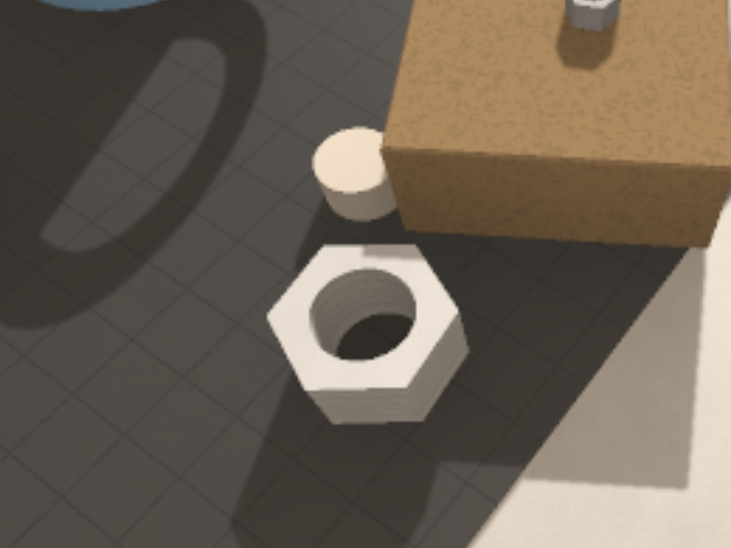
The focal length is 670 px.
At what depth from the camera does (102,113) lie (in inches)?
9.87

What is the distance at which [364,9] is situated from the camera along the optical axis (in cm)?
25.6

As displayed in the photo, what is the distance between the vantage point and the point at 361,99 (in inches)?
9.17

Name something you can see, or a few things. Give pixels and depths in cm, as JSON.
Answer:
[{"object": "nut", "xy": [352, 299], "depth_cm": 18.0}, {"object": "box", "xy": [558, 91], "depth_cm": 17.4}, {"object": "cap", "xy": [355, 175], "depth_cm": 19.9}]

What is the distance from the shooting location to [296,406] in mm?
177

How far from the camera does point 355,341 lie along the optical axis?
0.184 m

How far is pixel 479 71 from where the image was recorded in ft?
0.600
